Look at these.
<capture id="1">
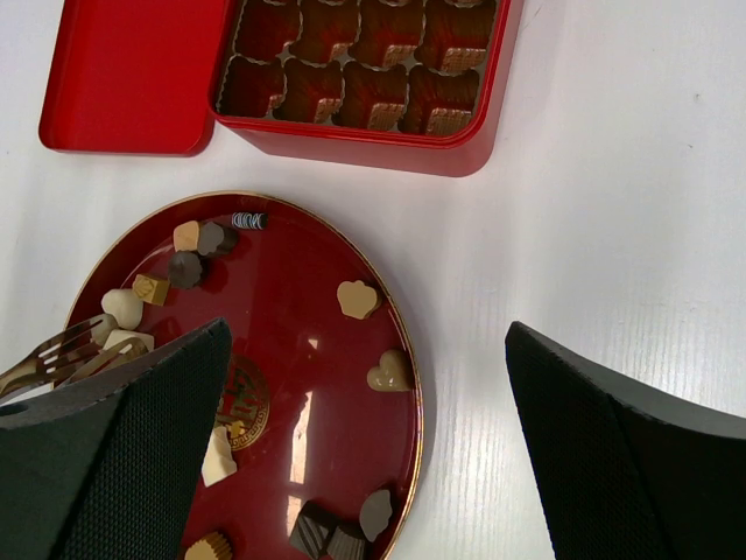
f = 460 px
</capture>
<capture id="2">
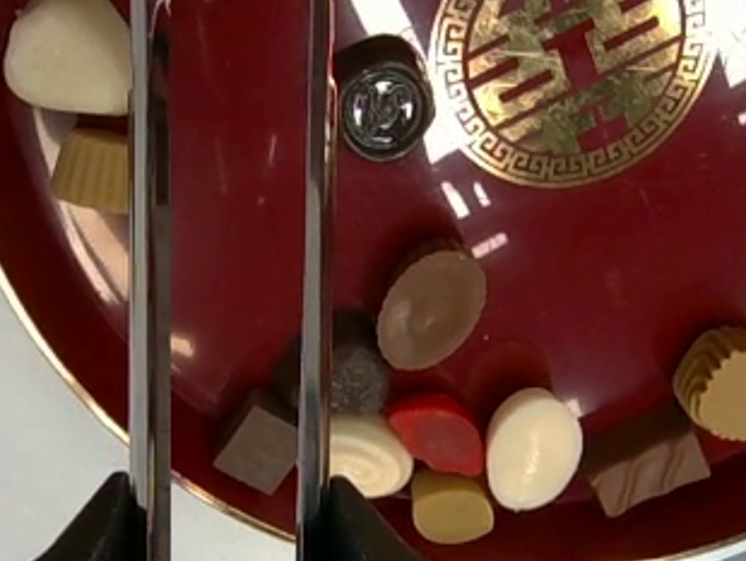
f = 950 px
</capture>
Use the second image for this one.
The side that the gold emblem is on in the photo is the right.
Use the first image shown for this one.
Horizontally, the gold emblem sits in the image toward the left.
